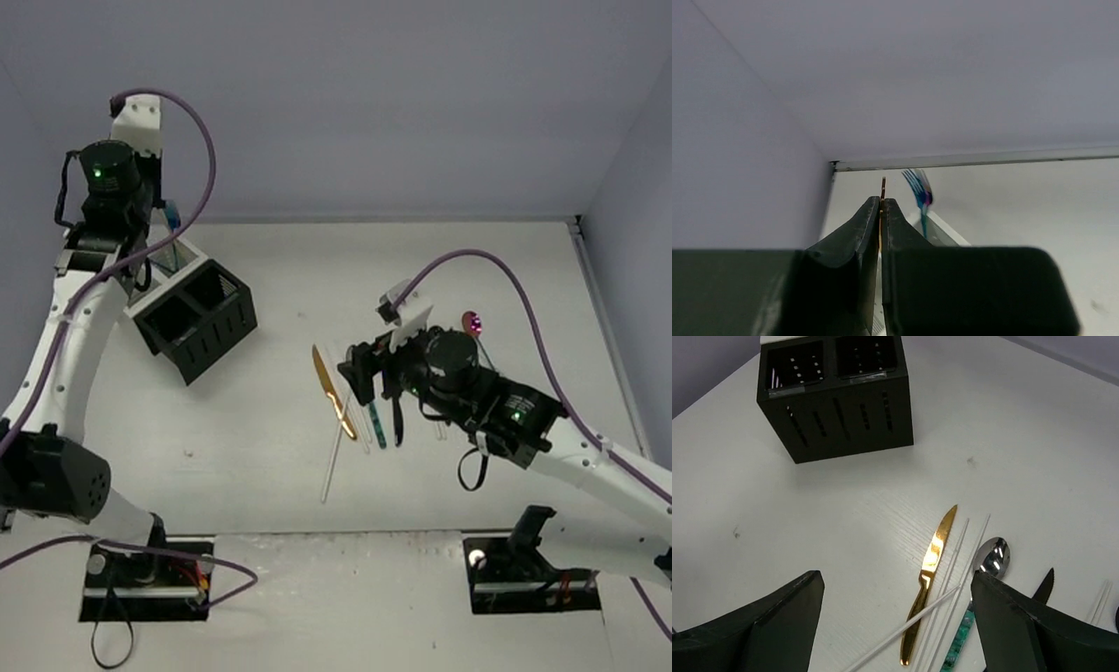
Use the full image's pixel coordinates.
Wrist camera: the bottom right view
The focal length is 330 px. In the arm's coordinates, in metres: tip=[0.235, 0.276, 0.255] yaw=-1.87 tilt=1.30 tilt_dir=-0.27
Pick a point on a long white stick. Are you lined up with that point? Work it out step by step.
Long white stick: at (882, 646)
Spot straight below the gripper: (918, 644)
Offset right in the image ≈ -0.040 m
Offset up in the image ≈ -0.002 m
Image right, in the arm's axes = (cos(yaw), sin(yaw)) = (cos(-1.87), sin(-1.87)) = (-0.295, -0.956)
Image up, in the arm's axes = (-sin(yaw), cos(yaw)) = (0.956, -0.295)
Move = offset right × image right + offset up × image up = -0.040 × (-0.295, -0.956) + (-0.002) × (0.956, -0.295) = (0.010, 0.039) m
Target = tip + move = (0.235, 0.276) + (0.010, 0.039) = (0.245, 0.315) m
Distance to move = √(0.010² + 0.039²) = 0.040 m
Lined up (within 0.02 m)? 0.040 ≥ 0.02, so no
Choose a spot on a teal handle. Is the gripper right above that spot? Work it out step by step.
Teal handle: at (951, 658)
Spot straight below the gripper: (918, 644)
Offset right in the image ≈ 0.037 m
Offset up in the image ≈ -0.016 m
Image right, in the arm's axes = (cos(yaw), sin(yaw)) = (cos(-1.87), sin(-1.87)) = (-0.295, -0.956)
Image up, in the arm's axes = (-sin(yaw), cos(yaw)) = (0.956, -0.295)
Move = offset right × image right + offset up × image up = 0.037 × (-0.295, -0.956) + (-0.016) × (0.956, -0.295) = (-0.026, -0.031) m
Target = tip + move = (0.235, 0.276) + (-0.026, -0.031) = (0.209, 0.245) m
Distance to move = √((-0.026)² + (-0.031)²) = 0.040 m
Lined up (within 0.02 m)? 0.040 ≥ 0.02, so no
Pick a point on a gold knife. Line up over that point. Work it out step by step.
Gold knife: at (932, 575)
Spot straight below the gripper: (918, 644)
Offset right in the image ≈ 0.021 m
Offset up in the image ≈ 0.082 m
Image right, in the arm's axes = (cos(yaw), sin(yaw)) = (cos(-1.87), sin(-1.87)) = (-0.295, -0.956)
Image up, in the arm's axes = (-sin(yaw), cos(yaw)) = (0.956, -0.295)
Move = offset right × image right + offset up × image up = 0.021 × (-0.295, -0.956) + 0.082 × (0.956, -0.295) = (0.072, -0.044) m
Target = tip + move = (0.235, 0.276) + (0.072, -0.044) = (0.307, 0.232) m
Distance to move = √(0.072² + (-0.044)²) = 0.084 m
Lined up already (within 0.02 m)? 0.084 ≥ 0.02, so no
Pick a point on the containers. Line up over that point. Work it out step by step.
Containers: at (836, 414)
Spot straight below the gripper: (918, 644)
Offset right in the image ≈ -0.095 m
Offset up in the image ≈ 0.275 m
Image right, in the arm's axes = (cos(yaw), sin(yaw)) = (cos(-1.87), sin(-1.87)) = (-0.295, -0.956)
Image up, in the arm's axes = (-sin(yaw), cos(yaw)) = (0.956, -0.295)
Move = offset right × image right + offset up × image up = -0.095 × (-0.295, -0.956) + 0.275 × (0.956, -0.295) = (0.291, 0.010) m
Target = tip + move = (0.235, 0.276) + (0.291, 0.010) = (0.526, 0.286) m
Distance to move = √(0.291² + 0.010²) = 0.291 m
Lined up already (within 0.02 m)? 0.291 ≥ 0.02, so no
